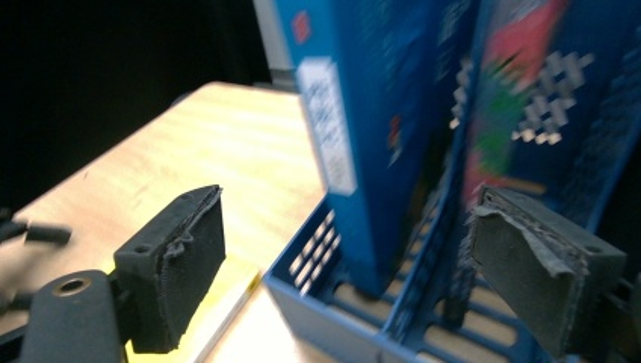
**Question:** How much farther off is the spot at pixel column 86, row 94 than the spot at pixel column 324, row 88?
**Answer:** About 1162 mm.

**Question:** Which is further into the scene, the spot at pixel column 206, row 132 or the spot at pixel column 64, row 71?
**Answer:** The spot at pixel column 64, row 71.

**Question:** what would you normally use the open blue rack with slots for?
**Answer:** It's normally used to keep things like books or files standing upright and organised.

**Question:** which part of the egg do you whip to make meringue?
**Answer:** The egg whites

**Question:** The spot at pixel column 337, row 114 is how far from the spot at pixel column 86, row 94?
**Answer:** About 1531 mm.

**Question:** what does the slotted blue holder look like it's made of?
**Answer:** It looks like it's made of plastic.

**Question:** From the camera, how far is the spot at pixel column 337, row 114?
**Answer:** About 165 mm.

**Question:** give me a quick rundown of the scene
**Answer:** Two dark, worn gripper fingers are in the foreground over a light wood-look tabletop. A blue slotted holder on the right has a tall blue item and a multicoloured item standing in it, and a flat yellow item lies on the table to the left. The background at upper left is mostly dark.

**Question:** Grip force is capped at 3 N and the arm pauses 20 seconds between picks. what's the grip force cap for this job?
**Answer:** The grip force is capped at 3 N.

